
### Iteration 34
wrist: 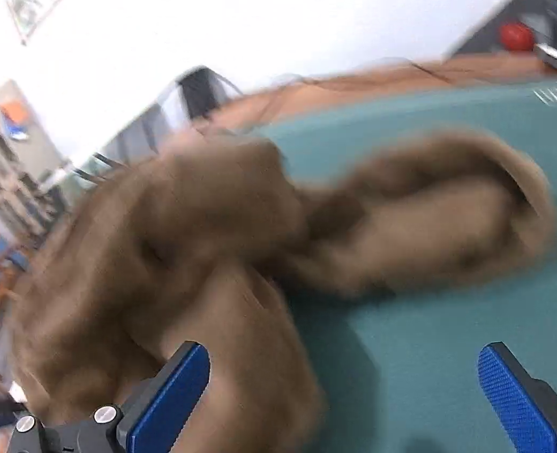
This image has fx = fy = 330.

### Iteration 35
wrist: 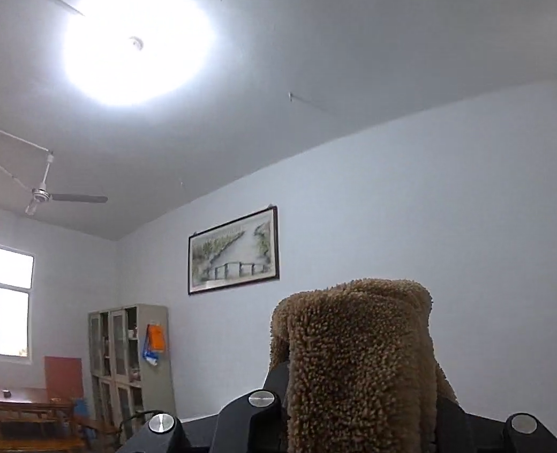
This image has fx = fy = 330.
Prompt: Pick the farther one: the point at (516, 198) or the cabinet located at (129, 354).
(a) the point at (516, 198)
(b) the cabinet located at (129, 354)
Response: b

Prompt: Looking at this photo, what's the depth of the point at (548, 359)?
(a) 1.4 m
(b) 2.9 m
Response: a

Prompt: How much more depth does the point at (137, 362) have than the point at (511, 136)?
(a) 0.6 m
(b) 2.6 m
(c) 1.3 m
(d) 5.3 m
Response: c

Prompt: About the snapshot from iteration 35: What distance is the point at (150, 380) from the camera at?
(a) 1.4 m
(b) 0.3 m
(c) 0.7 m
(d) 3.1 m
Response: d

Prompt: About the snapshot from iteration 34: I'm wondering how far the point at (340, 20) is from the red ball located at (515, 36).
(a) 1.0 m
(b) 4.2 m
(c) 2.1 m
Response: a

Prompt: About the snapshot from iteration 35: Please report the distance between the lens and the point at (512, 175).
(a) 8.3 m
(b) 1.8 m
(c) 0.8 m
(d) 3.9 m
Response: b

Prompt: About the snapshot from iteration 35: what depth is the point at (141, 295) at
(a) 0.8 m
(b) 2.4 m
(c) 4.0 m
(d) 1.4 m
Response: c

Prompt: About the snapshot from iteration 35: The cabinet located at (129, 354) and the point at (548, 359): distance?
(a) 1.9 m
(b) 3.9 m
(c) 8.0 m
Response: b

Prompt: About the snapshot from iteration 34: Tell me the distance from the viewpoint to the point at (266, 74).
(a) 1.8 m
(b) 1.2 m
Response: a

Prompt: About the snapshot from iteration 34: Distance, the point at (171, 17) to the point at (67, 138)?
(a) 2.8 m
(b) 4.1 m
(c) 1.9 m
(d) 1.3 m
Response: d

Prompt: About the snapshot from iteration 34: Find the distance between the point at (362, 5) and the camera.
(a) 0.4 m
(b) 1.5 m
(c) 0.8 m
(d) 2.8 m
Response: b

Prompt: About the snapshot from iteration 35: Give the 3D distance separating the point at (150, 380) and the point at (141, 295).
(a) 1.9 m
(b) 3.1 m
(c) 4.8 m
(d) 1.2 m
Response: d

